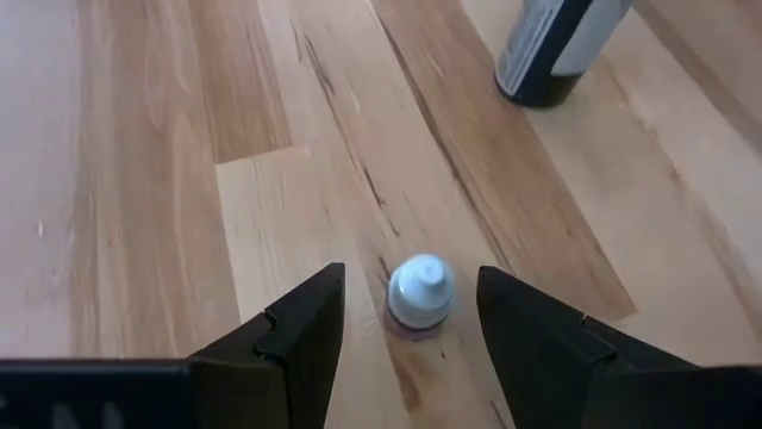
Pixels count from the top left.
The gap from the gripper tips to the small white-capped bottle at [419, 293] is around 1 inch.
